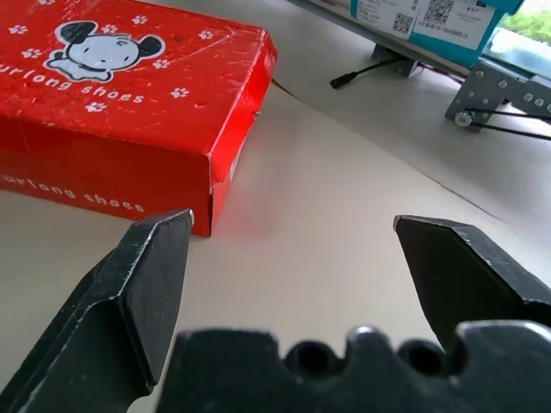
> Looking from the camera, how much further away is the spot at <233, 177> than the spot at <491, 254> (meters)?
0.193
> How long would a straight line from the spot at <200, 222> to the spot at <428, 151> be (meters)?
0.219
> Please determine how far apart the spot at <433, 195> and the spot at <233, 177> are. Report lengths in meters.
0.162
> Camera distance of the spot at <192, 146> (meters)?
0.177
